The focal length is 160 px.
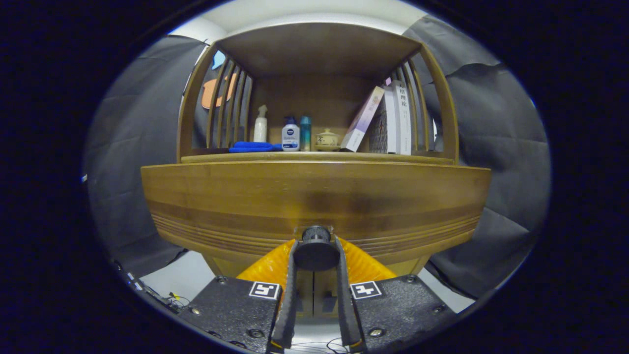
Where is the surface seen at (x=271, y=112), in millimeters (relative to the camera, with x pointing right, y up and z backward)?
(-178, 290, -530)

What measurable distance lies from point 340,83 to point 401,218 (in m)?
0.599

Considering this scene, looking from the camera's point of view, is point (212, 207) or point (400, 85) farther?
point (400, 85)

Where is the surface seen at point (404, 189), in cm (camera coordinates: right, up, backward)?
(8.5, -1.1, -14.1)

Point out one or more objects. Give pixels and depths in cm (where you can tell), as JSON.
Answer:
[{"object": "small lidded ceramic pot", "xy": [327, 139], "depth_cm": 47.6}, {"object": "folded blue cloth", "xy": [252, 146], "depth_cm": 41.7}, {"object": "round dark knob", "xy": [315, 245]}, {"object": "countertop", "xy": [314, 157]}, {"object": "wooden cabinet", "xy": [206, 231]}, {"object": "slim teal bottle", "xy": [304, 132], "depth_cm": 52.6}]

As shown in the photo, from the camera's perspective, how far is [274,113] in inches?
20.95

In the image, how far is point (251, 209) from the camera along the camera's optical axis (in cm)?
14.3

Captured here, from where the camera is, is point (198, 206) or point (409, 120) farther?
point (409, 120)

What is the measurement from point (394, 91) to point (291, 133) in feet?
1.226

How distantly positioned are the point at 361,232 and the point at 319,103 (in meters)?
0.540

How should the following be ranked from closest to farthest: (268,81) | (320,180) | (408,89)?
(320,180) < (408,89) < (268,81)

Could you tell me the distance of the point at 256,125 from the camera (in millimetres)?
495

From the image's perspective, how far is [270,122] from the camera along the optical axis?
53.9cm

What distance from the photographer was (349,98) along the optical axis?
20.55 inches

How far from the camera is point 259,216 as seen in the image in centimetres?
14.4

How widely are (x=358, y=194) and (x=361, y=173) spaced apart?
0.072 ft

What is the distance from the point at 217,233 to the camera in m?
0.150

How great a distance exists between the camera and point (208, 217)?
0.476 ft
